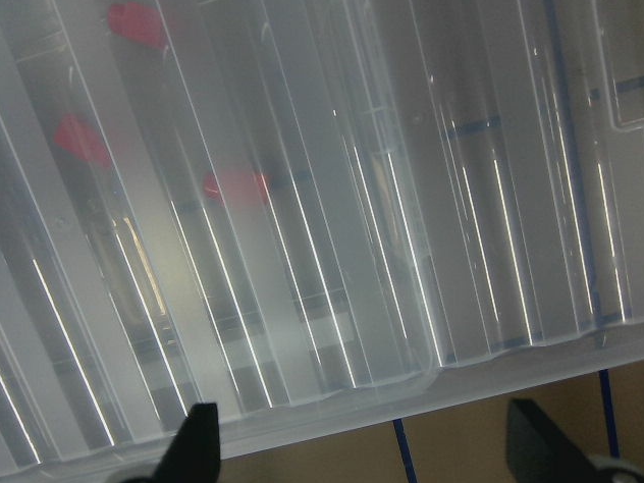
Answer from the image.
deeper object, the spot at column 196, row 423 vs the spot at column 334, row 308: spot at column 334, row 308
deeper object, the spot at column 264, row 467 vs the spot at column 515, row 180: spot at column 264, row 467
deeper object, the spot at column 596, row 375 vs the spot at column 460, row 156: spot at column 596, row 375
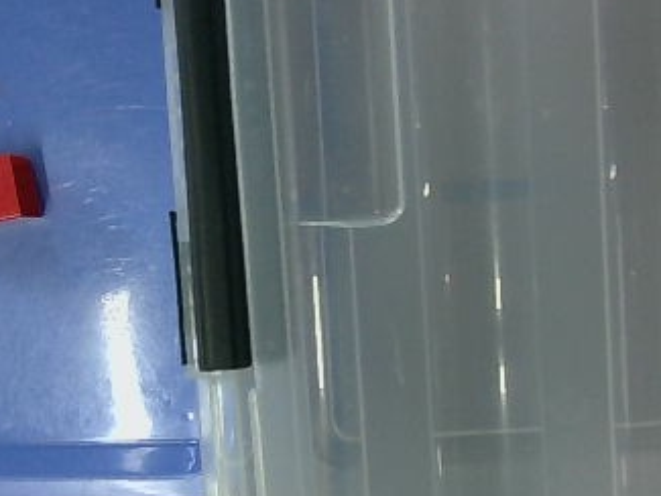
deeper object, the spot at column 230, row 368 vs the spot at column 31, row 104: spot at column 31, row 104
